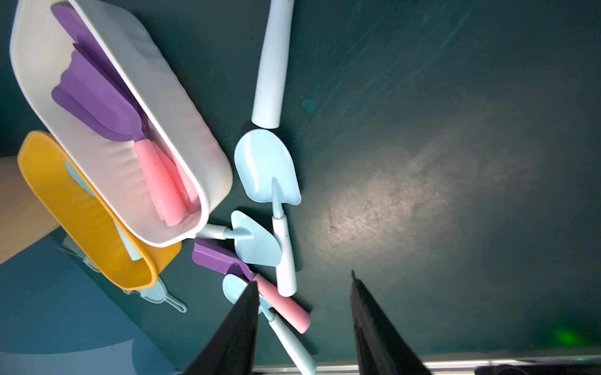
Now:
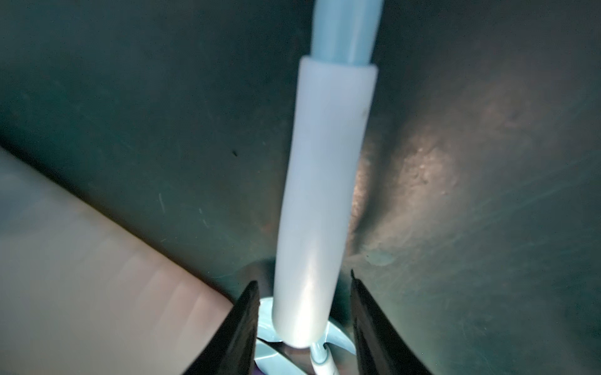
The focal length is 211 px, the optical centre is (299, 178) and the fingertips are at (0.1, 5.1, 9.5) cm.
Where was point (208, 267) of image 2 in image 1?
[223, 129]
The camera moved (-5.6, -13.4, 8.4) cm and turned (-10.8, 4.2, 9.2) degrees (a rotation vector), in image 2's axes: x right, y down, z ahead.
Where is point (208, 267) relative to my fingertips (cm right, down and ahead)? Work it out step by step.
Match in image 1: (223, 129)
Lens distortion: small
With the camera's turn undone = (223, 129) rotated by (10.8, -4.2, -9.2) degrees = (189, 98)
Parallax in y = 98 - 267 = -169 px
Pixels from centre = 98 - 178 = -80 px
Depth = (focal length * move down - pixels from centre * move ahead) / parallax = (211 * (-13.4) - (-80) * 8.4) / (-169) = (-2827.4 - (-672)) / (-169) = -2155.4 / (-169) = 12.8 cm
Right of the camera ~ -5.6 cm
Down from the camera ~ 5.1 cm
Offset = (right, down, depth) - fingertips = (-5.6, 5.1, 12.8) - (0.1, 5.1, 9.5) = (-5.7, 0.0, 3.3) cm
Between the fingers? no
